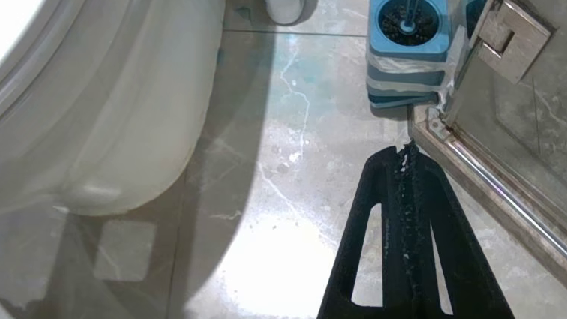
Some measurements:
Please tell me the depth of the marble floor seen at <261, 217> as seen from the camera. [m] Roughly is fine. 0.69 m
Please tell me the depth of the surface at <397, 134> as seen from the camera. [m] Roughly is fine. 0.71 m
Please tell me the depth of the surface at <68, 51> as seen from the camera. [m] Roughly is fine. 0.29 m
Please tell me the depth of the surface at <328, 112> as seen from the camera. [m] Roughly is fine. 0.74 m
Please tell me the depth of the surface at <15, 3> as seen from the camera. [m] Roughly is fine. 0.26 m
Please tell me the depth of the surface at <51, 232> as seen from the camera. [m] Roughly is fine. 0.73 m
